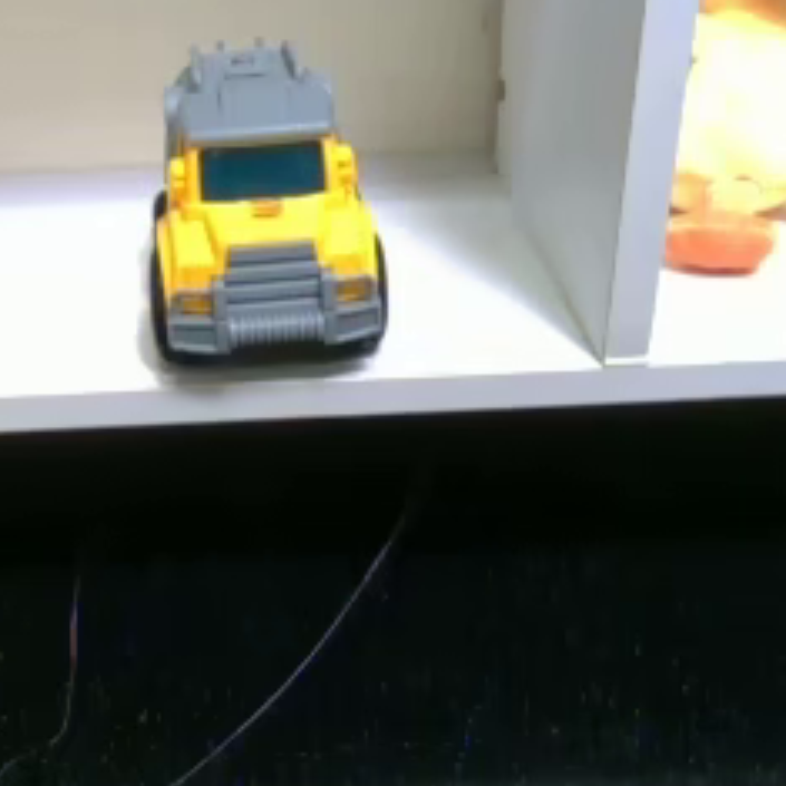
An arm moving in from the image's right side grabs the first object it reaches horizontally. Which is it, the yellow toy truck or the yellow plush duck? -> the yellow plush duck
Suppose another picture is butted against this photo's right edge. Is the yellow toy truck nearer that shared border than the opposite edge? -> no
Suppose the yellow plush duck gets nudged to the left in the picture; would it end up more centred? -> yes
